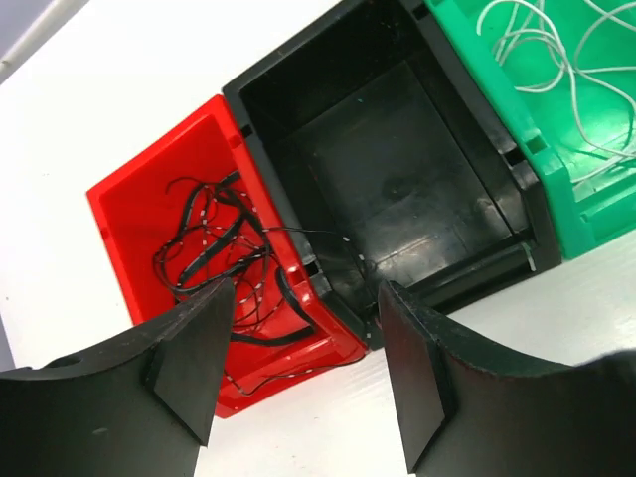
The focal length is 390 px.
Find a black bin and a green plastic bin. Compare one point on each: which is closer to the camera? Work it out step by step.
Black bin: pixel (381, 148), depth ≈ 26.9 cm
Green plastic bin: pixel (592, 213), depth ≈ 18.9 cm
Depths: 18.9 < 26.9
Closer to the camera: green plastic bin
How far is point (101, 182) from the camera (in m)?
0.255
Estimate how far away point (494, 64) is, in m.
0.179
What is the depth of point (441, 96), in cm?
22.3
